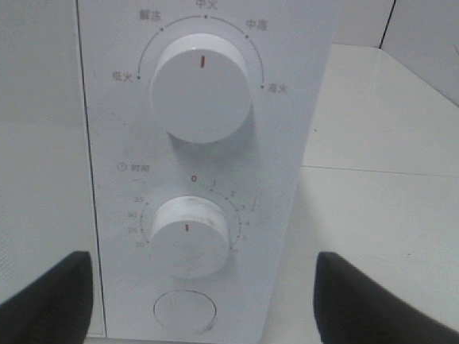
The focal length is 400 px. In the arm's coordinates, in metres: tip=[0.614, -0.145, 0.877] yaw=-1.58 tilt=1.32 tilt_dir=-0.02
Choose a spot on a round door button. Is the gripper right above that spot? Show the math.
Round door button: at (183, 312)
Where the gripper would land: below the picture
Error right in the picture ≈ -0.008 m
Error up in the picture ≈ 0.062 m
Picture right, in the arm's axes = (cos(yaw), sin(yaw)) = (cos(-1.58), sin(-1.58)) = (-0.009, -1.000)
Picture up, in the arm's axes = (-sin(yaw), cos(yaw)) = (1.000, -0.009)
Move = error right × picture right + error up × picture up = -0.008 × (-0.009, -1.000) + 0.062 × (1.000, -0.009) = (0.062, 0.007) m
Goal = tip + move = (0.614, -0.145) + (0.062, 0.007) = (0.676, -0.138) m
Length of the move = √(0.062² + 0.007²) = 0.062 m
Lined up (within 0.02 m)? 0.062 ≥ 0.02, so no
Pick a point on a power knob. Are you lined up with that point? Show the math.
Power knob: at (201, 88)
Where the gripper would land: below the picture
Error right in the picture ≈ -0.002 m
Error up in the picture ≈ 0.051 m
Picture right, in the arm's axes = (cos(yaw), sin(yaw)) = (cos(-1.58), sin(-1.58)) = (-0.009, -1.000)
Picture up, in the arm's axes = (-sin(yaw), cos(yaw)) = (1.000, -0.009)
Move = error right × picture right + error up × picture up = -0.002 × (-0.009, -1.000) + 0.051 × (1.000, -0.009) = (0.051, 0.002) m
Goal = tip + move = (0.614, -0.145) + (0.051, 0.002) = (0.665, -0.143) m
Length of the move = √(0.051² + 0.002²) = 0.051 m
Lined up (within 0.02 m)? 0.051 ≥ 0.02, so no
